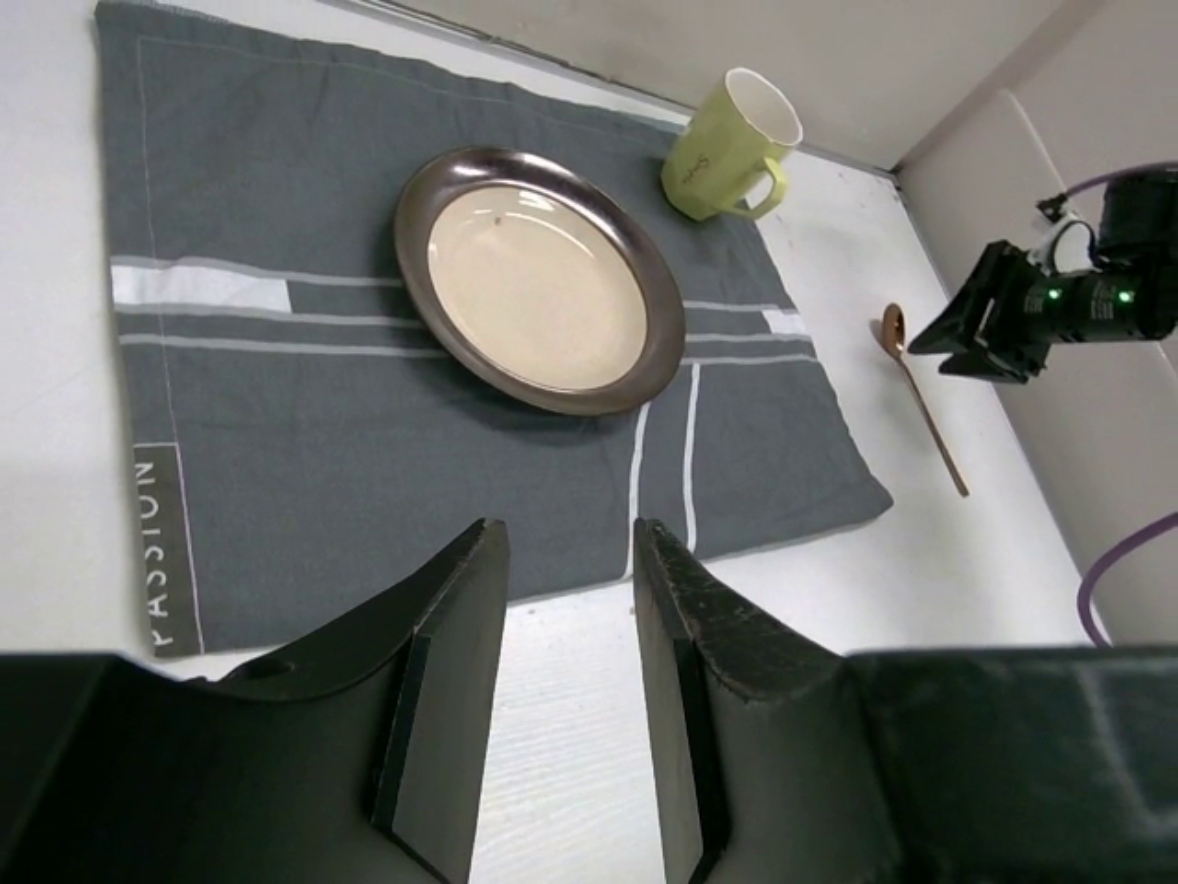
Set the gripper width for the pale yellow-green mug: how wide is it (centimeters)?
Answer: 10.0 centimetres
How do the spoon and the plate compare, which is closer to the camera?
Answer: the plate
